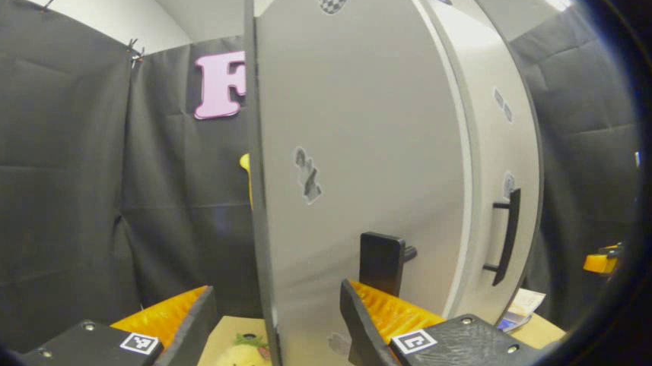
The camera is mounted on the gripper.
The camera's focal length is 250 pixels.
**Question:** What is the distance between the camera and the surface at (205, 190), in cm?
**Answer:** 80.9

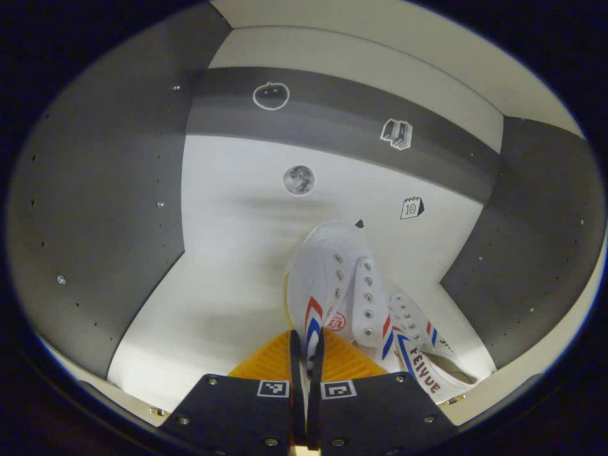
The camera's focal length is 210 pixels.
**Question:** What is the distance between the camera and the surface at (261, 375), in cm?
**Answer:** 7.2

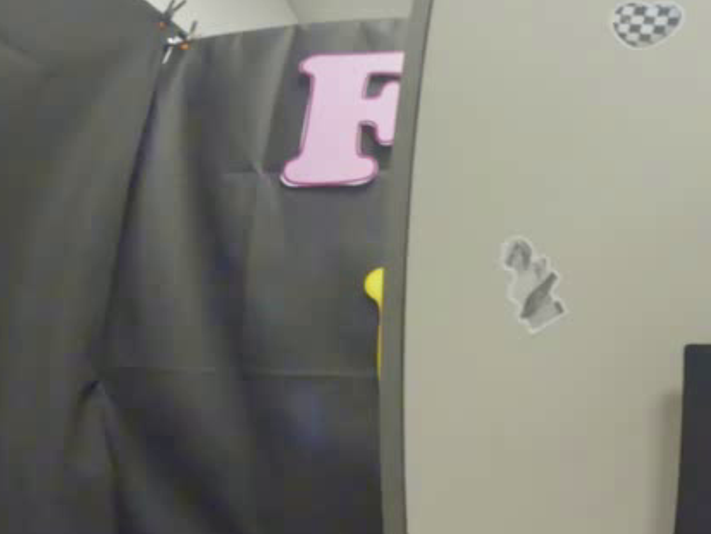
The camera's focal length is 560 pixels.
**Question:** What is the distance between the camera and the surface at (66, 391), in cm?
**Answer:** 89.2

